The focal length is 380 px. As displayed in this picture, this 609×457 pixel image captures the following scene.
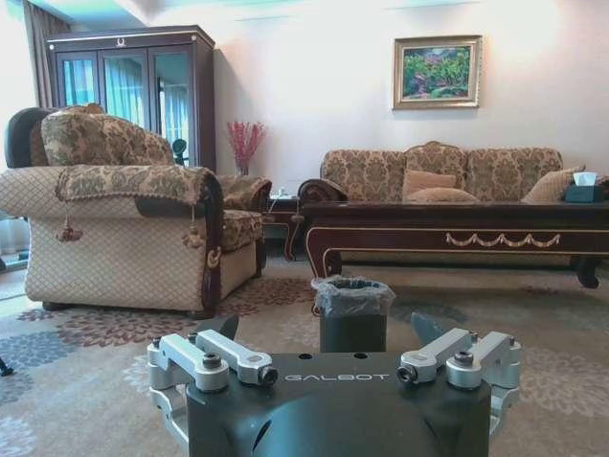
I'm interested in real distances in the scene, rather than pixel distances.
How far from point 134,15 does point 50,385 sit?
12.146ft

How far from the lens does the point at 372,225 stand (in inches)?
63.62

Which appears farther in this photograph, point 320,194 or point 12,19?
point 12,19

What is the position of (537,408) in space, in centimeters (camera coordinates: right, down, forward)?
(59.7, 46.1, 95.0)

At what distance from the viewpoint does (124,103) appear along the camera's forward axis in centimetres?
361.2

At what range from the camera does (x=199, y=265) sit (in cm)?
160.2

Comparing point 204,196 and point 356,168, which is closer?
point 204,196

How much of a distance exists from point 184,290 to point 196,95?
242.3cm

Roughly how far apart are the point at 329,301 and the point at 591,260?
1.912 metres

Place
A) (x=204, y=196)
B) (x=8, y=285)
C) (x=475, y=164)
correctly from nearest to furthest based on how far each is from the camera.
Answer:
1. (x=204, y=196)
2. (x=8, y=285)
3. (x=475, y=164)

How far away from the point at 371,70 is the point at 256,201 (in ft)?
6.746

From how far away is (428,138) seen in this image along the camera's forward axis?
3560 mm

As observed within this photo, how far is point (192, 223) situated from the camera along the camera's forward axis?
1479 millimetres

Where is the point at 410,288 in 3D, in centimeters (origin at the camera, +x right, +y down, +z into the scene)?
(61.0, 34.9, 217.0)

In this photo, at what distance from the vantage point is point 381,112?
3.604m

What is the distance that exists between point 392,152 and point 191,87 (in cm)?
191.5

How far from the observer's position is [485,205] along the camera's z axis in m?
1.487

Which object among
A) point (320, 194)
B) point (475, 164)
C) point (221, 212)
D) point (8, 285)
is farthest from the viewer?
point (475, 164)

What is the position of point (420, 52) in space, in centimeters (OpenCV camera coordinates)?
(107.7, -163.2, 349.9)

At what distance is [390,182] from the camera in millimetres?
3332

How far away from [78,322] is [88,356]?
39.7 cm

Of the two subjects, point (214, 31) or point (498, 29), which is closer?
point (498, 29)

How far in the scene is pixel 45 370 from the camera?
116.4cm
